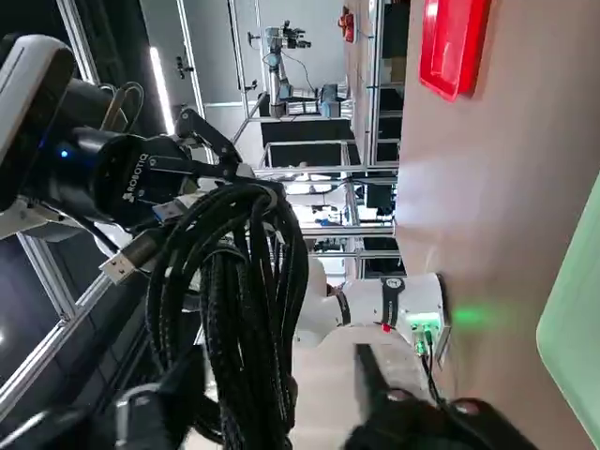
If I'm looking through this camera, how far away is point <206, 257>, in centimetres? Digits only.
17.0
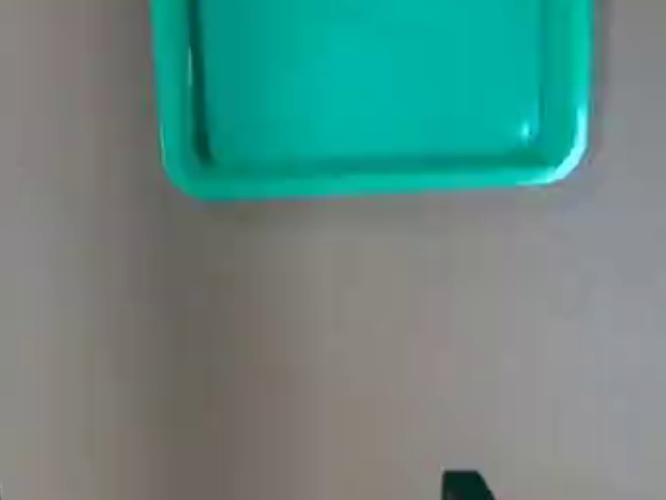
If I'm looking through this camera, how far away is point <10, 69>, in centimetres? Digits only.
57.4
